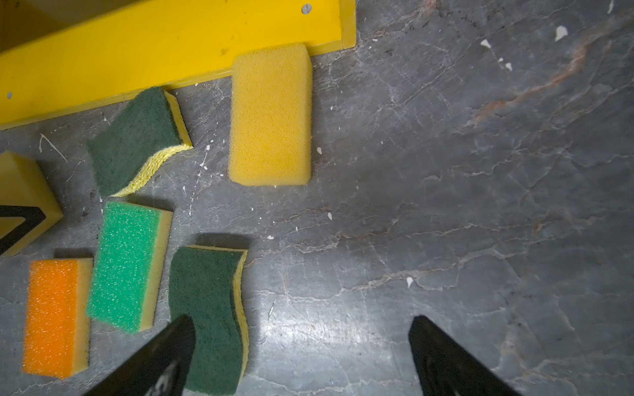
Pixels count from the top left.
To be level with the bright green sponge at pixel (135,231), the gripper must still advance 12.6 centimeters.
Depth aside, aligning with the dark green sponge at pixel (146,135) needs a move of 15.7 centimeters to the left and 3.9 centimeters up.
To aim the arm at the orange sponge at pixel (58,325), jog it 26.5 centimeters to the left and 13.7 centimeters down.
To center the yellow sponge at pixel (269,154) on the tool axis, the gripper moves 2.6 centimeters to the left and 3.3 centimeters up.
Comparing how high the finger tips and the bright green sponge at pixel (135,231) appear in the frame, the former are lower.
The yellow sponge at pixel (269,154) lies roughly 13.0 centimeters from the fingertips.
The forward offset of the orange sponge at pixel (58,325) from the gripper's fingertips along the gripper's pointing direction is 9.8 centimeters.
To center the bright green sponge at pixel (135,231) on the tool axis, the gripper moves 16.7 centimeters to the left and 4.2 centimeters down.
